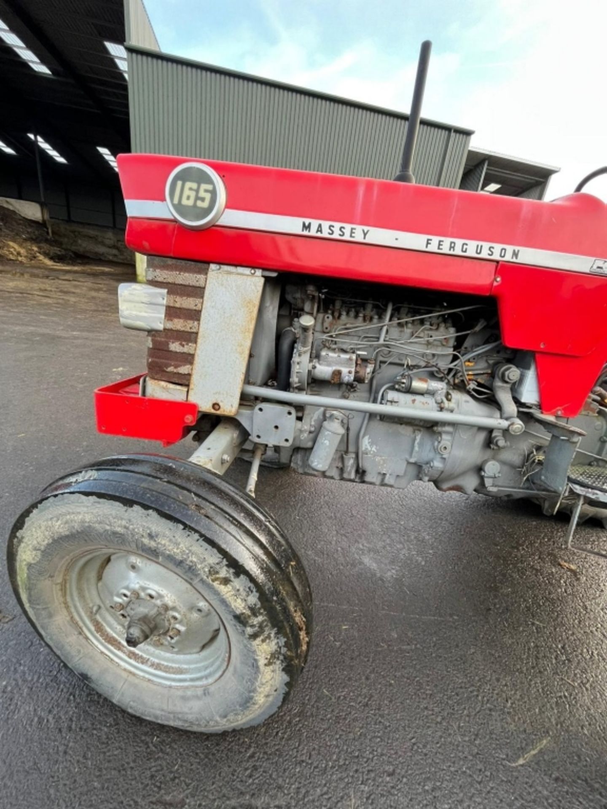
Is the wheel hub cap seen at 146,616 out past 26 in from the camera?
yes
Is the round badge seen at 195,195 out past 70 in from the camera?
no
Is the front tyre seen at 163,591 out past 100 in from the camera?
no
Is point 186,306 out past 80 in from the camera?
no
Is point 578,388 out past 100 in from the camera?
no
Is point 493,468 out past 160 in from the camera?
no
